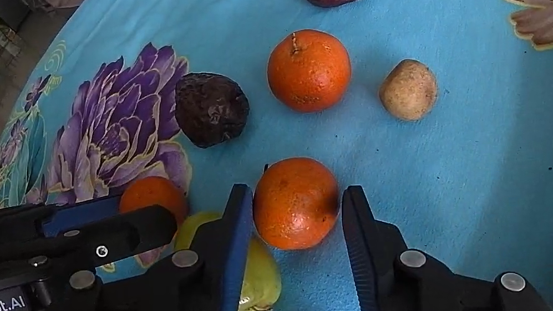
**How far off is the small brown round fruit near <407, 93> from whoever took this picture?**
The estimated depth of the small brown round fruit near <407, 93> from the camera is 12.6 centimetres.

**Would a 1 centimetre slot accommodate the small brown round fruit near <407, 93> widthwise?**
No.

